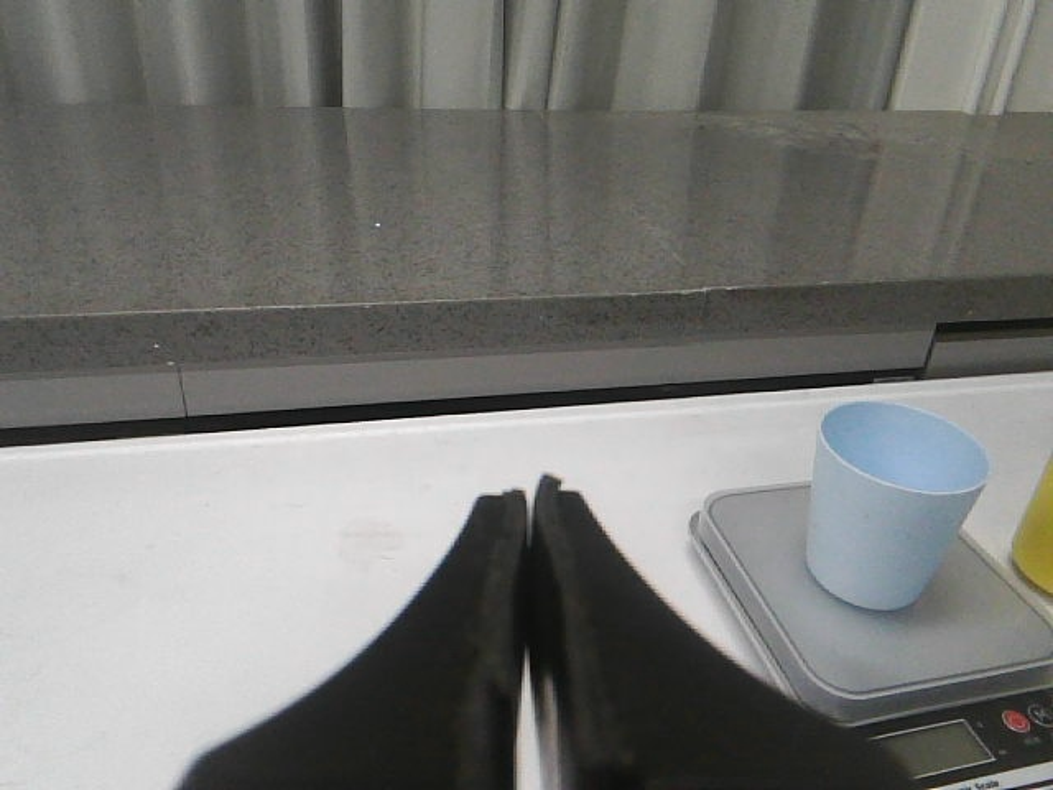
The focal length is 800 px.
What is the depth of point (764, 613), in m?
0.402
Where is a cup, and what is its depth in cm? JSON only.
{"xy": [886, 543], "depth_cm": 37.2}
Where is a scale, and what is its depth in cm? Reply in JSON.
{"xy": [941, 678], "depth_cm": 36.6}
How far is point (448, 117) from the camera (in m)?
1.053
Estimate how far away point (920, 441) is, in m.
0.399
